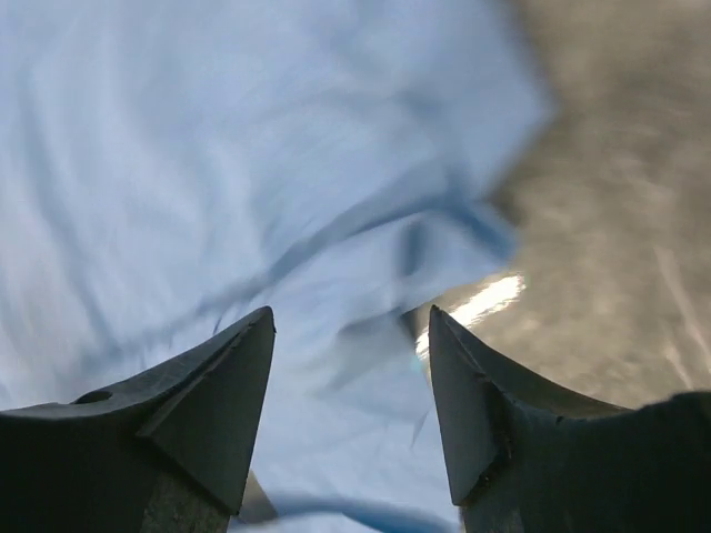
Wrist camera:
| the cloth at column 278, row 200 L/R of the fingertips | Left. |
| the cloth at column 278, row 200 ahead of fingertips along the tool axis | 11.6 cm. |
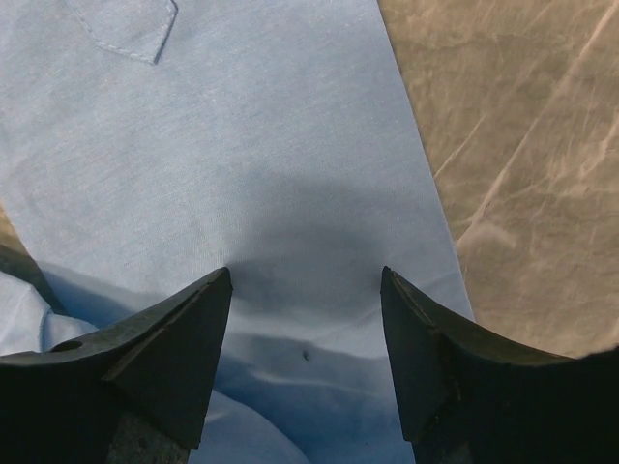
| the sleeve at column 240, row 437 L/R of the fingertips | Left. |
